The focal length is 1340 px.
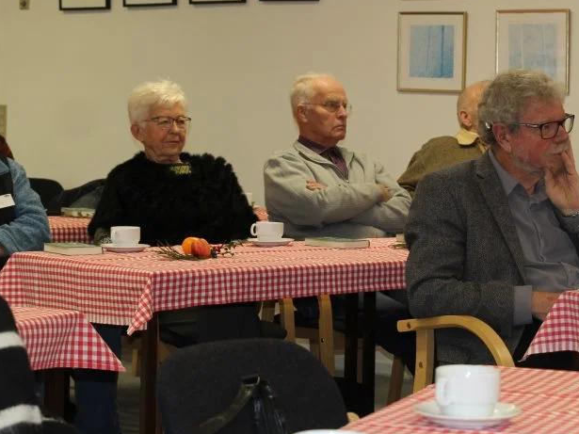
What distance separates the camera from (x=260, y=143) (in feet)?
25.6

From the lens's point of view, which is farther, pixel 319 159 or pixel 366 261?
pixel 319 159

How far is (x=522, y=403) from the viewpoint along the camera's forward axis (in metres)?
2.15

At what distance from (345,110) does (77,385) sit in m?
1.99

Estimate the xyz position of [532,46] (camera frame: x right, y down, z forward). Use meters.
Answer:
(1.24, -0.87, 6.77)

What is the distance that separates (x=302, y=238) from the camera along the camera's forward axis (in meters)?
5.69

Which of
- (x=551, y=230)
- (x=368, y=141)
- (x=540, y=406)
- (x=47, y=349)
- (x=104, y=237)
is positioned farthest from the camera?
(x=368, y=141)

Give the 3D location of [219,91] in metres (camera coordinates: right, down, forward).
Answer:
(-0.41, -0.74, 7.93)

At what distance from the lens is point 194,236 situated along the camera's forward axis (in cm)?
539

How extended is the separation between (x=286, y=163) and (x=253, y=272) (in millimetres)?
1572

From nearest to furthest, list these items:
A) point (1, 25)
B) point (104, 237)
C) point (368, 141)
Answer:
1. point (104, 237)
2. point (368, 141)
3. point (1, 25)

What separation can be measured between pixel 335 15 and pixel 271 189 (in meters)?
2.01

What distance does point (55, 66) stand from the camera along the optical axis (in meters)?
8.63

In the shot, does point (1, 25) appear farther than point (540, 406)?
Yes

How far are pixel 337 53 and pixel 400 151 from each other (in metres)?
0.68

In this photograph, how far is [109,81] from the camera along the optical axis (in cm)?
839

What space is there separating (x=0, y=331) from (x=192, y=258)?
8.49 feet

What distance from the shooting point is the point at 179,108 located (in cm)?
566

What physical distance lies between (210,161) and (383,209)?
795mm

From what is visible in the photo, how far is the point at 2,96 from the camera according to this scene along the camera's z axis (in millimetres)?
8913

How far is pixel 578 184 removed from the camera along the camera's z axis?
156 inches

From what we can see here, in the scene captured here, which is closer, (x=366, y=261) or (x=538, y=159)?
(x=538, y=159)

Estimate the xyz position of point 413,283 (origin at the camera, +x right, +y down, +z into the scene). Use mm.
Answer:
(357, 192, 3835)
